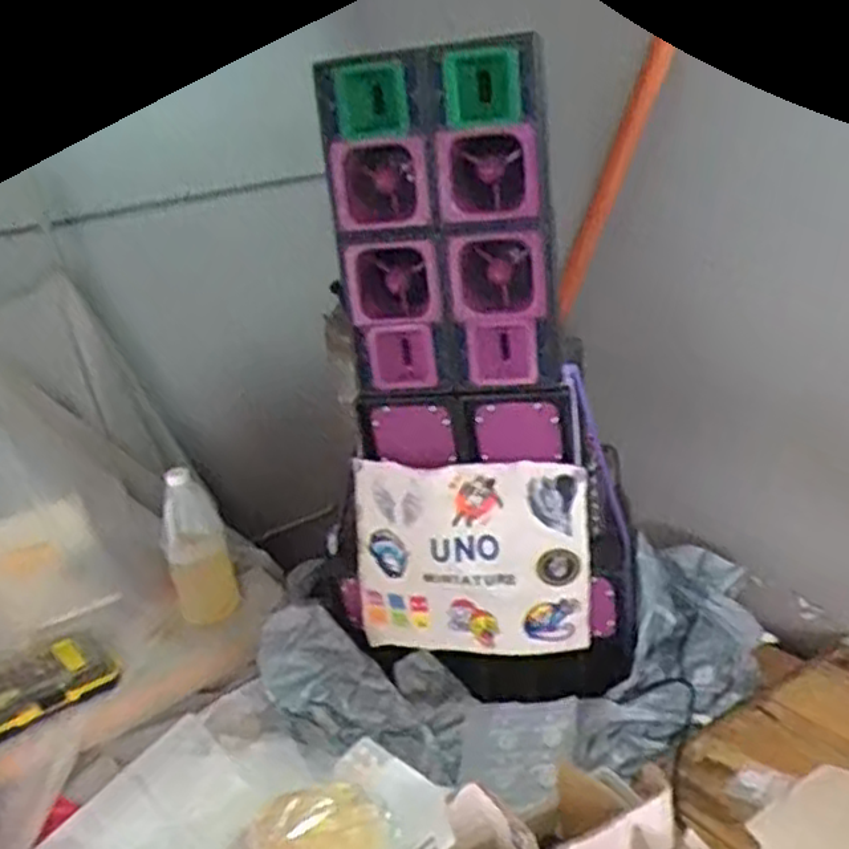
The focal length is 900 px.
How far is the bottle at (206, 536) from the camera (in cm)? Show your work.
Edge pixels: (178, 466), (214, 624)
Physical size: about 23.2 cm
Apparent size = sqrt((214 - 178)^2 + (624 - 466)^2) = 162 px
Distance = focal length * physical size / apparent size = 900 * 23.2 / 162 = 128.9 cm
